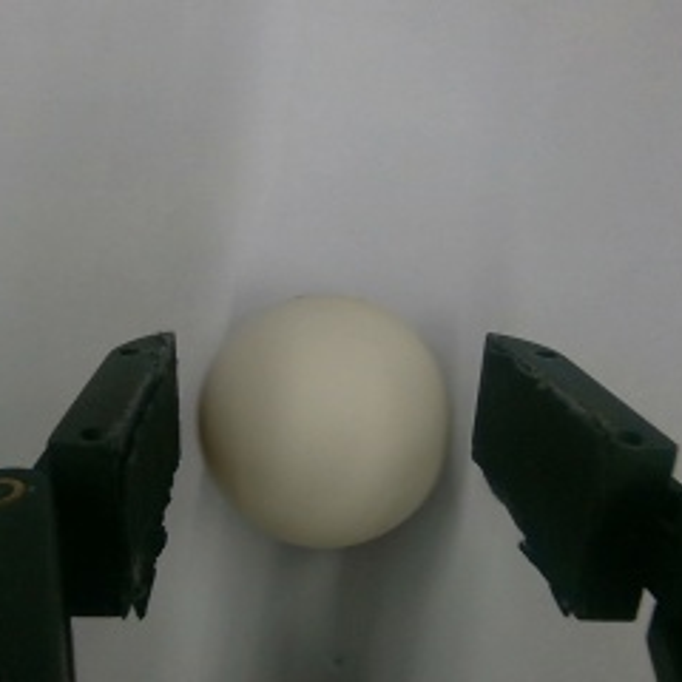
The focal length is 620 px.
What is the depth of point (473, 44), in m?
0.126
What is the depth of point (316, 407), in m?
0.089
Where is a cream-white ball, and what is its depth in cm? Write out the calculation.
Location: (322, 424)
Endpoints: (325, 296), (325, 547)
Size in pixels = 547 - 296 = 251 px
Physical size: about 3.9 cm
Depth = focal length * physical size / size in pixels = 620 * 3.9 / 251 = 9.6 cm
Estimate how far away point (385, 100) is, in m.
0.128
